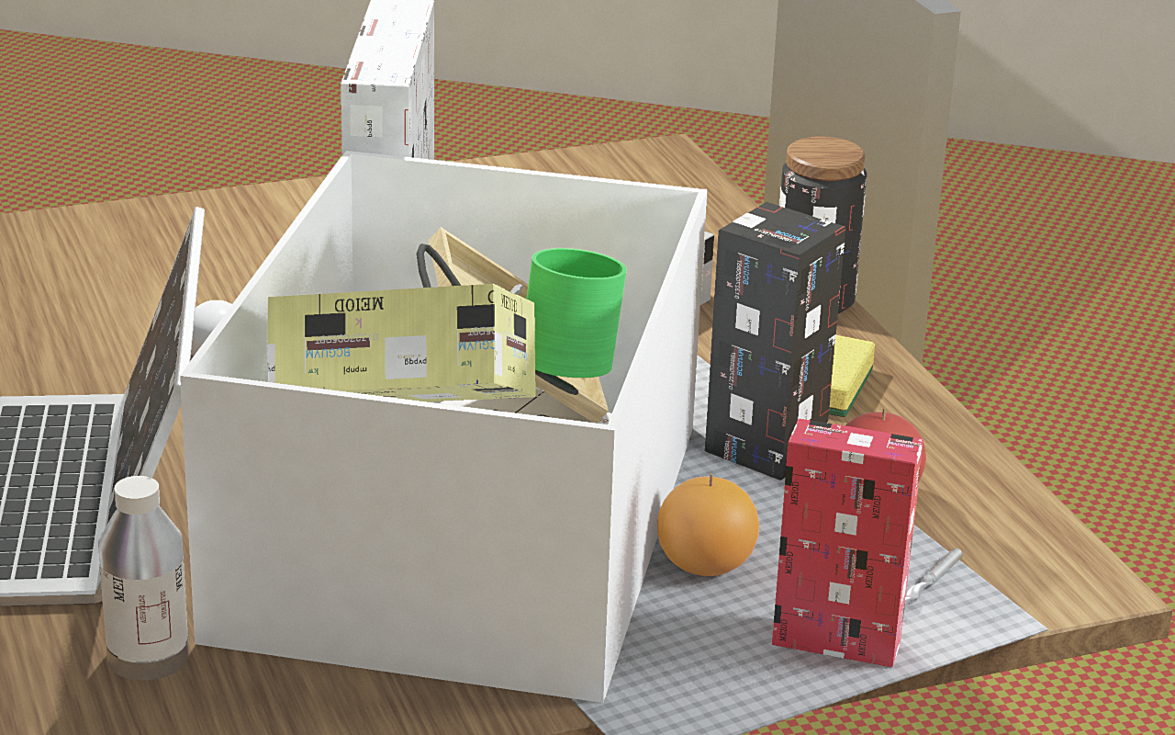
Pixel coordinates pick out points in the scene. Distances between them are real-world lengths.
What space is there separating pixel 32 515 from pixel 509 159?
825mm

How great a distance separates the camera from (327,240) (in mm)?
1928

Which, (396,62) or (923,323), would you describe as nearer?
(396,62)

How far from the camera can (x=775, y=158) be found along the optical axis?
12.528ft

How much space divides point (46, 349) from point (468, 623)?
2.056 feet

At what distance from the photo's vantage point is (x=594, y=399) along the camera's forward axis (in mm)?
1882

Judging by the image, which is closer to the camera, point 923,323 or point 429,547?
point 429,547

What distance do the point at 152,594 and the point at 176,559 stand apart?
0.095 feet

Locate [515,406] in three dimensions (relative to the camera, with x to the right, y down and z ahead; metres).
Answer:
(-0.057, 0.031, 1.891)

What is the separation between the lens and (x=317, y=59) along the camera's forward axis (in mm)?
4911

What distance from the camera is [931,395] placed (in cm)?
209.7

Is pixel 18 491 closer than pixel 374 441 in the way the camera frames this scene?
No

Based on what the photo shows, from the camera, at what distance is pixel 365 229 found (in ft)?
6.552

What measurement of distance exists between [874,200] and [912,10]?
0.317 m

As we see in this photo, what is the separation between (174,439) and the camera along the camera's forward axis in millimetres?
1989

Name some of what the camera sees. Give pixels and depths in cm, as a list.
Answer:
- bottle [142,585]: 165.5 cm
- box [845,541]: 169.4 cm

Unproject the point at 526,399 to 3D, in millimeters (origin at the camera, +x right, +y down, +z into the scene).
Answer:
(-48, 25, 1902)

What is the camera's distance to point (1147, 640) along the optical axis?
1.820 meters
